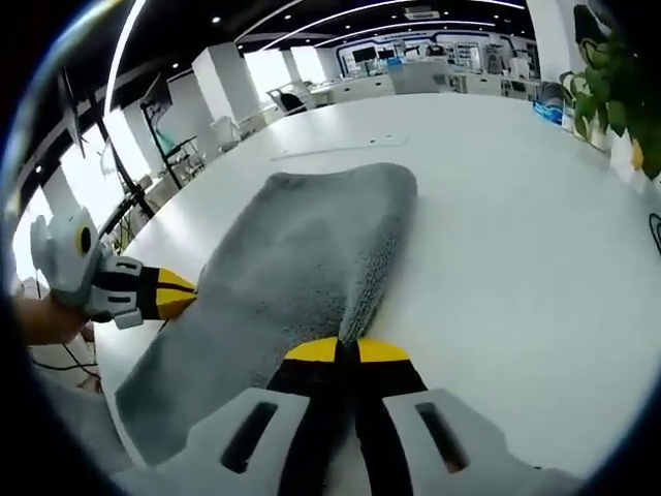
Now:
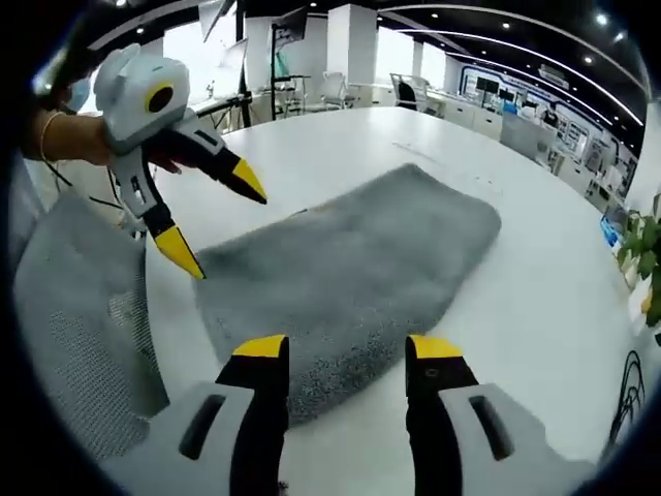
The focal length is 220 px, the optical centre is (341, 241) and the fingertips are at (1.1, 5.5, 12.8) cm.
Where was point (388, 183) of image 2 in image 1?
[258, 210]
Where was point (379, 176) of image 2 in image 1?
[244, 209]
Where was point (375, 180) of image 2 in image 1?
[240, 216]
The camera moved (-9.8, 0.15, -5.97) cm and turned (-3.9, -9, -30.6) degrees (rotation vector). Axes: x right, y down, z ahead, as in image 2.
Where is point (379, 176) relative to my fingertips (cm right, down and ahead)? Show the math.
In image 1: (244, 209)
Lens distortion: too large to triangulate
Depth ~ 32.3 cm
Right of the camera ~ 5.8 cm
Down from the camera ~ -10.1 cm
Offset = (right, down, depth) - fingertips = (5.8, -10.1, 32.3) - (1.1, 5.5, 12.8) = (4.7, -15.6, 19.5) cm
Between the fingers? no
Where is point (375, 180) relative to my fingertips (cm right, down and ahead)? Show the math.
In image 1: (240, 216)
Lens distortion: too large to triangulate
Depth ~ 31.3 cm
Right of the camera ~ 5.0 cm
Down from the camera ~ -9.1 cm
Offset = (right, down, depth) - fingertips = (5.0, -9.1, 31.3) - (1.1, 5.5, 12.8) = (3.9, -14.6, 18.5) cm
Between the fingers? no
